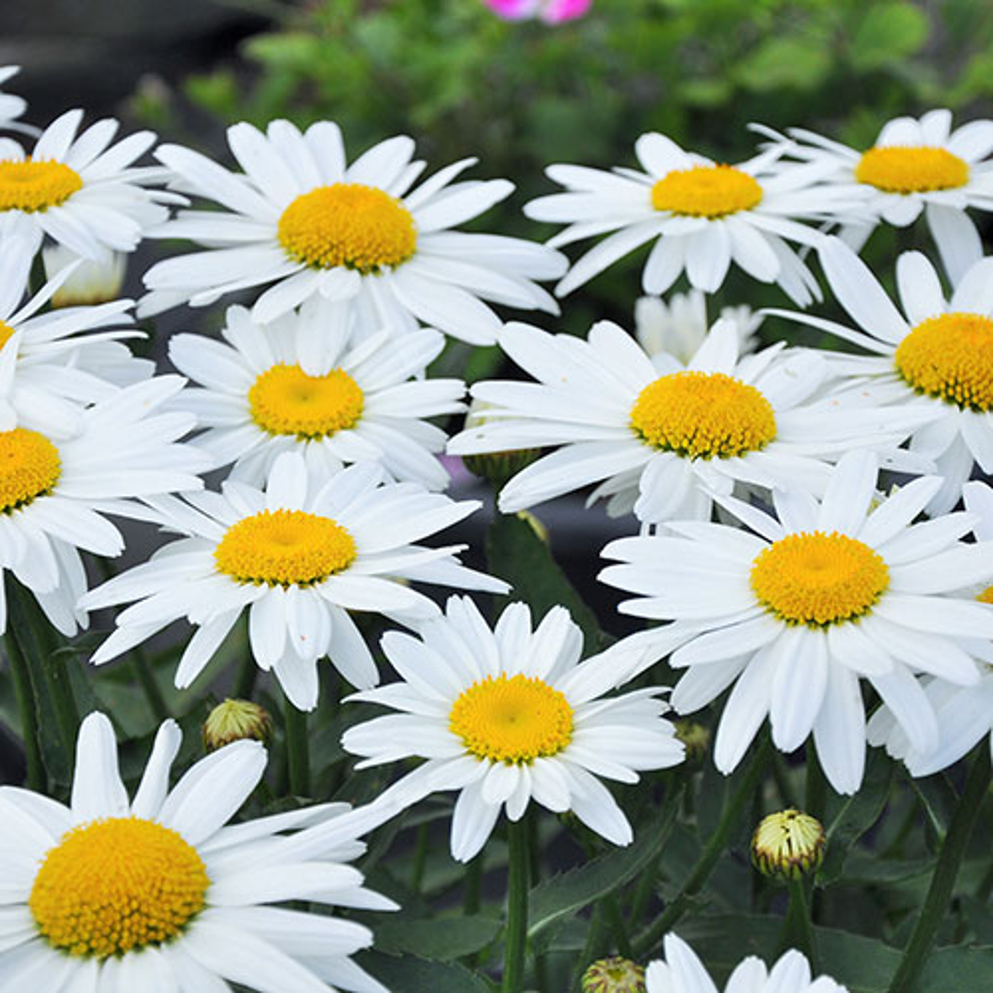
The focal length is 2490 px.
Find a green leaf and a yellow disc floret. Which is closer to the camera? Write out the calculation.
Green leaf: pixel (600, 872), depth ≈ 42.1 cm
Yellow disc floret: pixel (118, 888), depth ≈ 36.6 cm
Depths: 36.6 < 42.1
Closer: yellow disc floret
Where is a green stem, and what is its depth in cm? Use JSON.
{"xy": [708, 852], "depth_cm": 44.3}
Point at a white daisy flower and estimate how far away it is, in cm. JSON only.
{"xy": [664, 420], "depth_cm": 44.3}
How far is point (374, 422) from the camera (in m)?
0.469
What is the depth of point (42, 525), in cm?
42.0
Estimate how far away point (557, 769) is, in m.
0.392
